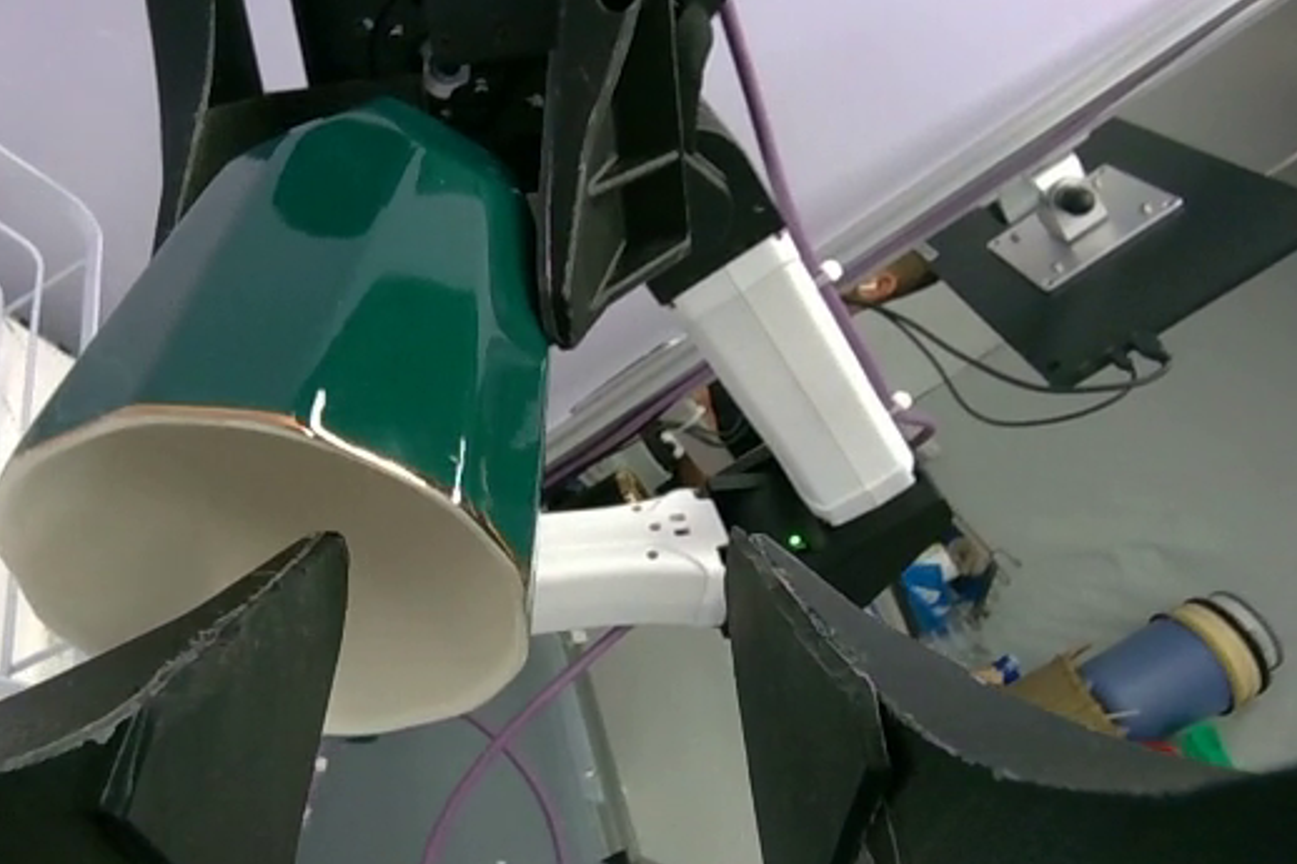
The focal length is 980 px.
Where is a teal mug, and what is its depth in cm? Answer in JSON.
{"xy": [324, 361], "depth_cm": 13.5}
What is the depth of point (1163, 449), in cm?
261.3
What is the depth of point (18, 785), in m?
0.062
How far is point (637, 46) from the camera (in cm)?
22.4
